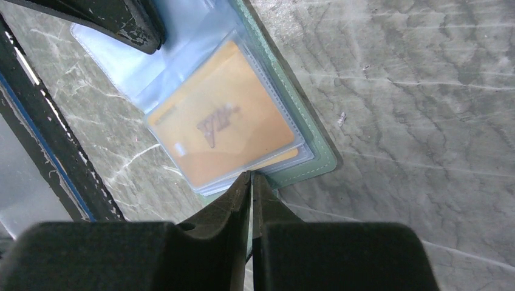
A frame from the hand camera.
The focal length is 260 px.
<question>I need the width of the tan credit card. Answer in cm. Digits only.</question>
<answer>5.7</answer>
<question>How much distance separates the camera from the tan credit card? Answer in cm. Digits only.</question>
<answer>14.5</answer>
